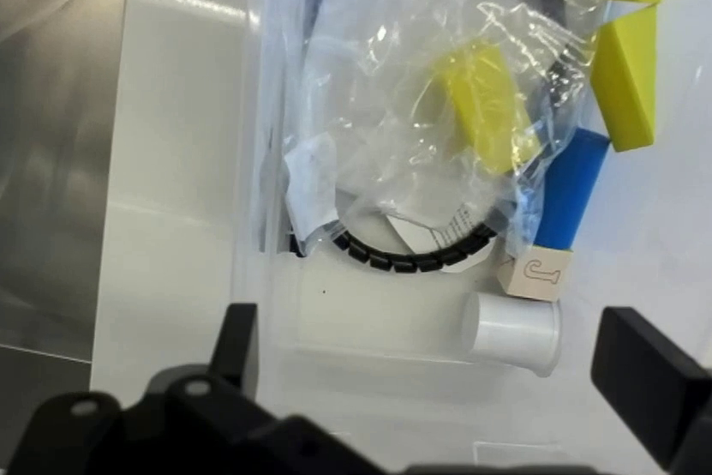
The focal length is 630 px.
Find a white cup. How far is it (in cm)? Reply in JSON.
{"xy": [513, 332], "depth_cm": 34.5}
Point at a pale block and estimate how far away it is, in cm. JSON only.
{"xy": [546, 273], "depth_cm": 33.7}
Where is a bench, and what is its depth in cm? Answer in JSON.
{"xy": [173, 210], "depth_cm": 36.5}
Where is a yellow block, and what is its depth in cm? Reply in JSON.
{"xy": [482, 106], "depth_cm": 30.1}
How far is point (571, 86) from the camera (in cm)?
30.7
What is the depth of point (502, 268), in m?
0.355
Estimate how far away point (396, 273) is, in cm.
37.8
